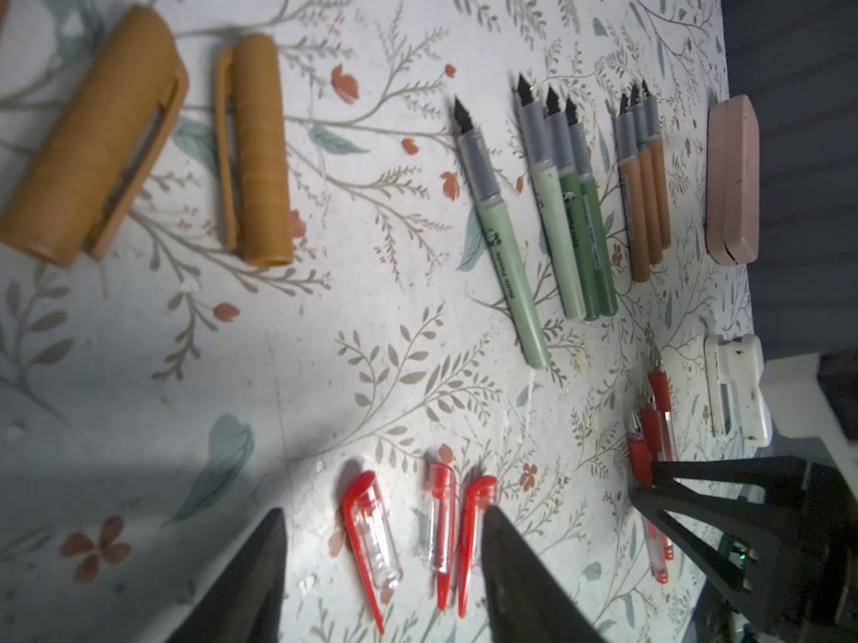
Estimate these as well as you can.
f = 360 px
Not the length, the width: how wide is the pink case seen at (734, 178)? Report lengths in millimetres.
About 56 mm, judging by the image.

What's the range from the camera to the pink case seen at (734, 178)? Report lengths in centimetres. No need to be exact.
Approximately 37 cm.

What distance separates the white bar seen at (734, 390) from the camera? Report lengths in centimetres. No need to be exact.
Looks like 35 cm.

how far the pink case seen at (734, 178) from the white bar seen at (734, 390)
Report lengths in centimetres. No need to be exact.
20 cm or so.

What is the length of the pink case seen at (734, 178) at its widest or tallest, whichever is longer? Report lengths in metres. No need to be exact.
around 0.17 m

